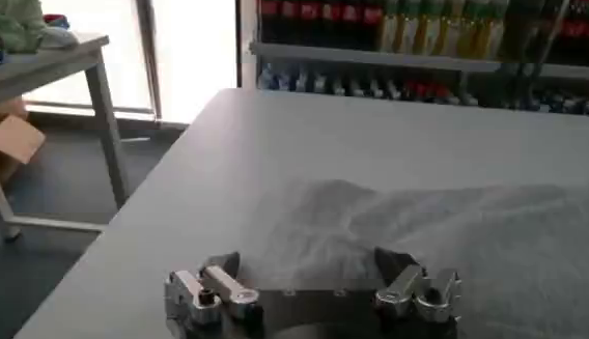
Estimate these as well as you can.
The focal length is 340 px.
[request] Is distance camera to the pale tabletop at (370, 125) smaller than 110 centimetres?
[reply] yep
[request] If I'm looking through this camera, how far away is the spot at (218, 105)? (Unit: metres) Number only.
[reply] 0.485
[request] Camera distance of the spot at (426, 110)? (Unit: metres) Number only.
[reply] 0.523
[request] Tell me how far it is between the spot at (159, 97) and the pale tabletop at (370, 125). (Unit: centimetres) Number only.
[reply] 187.3
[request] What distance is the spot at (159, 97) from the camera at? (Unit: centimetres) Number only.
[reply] 204.8
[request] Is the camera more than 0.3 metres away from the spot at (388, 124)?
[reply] yep
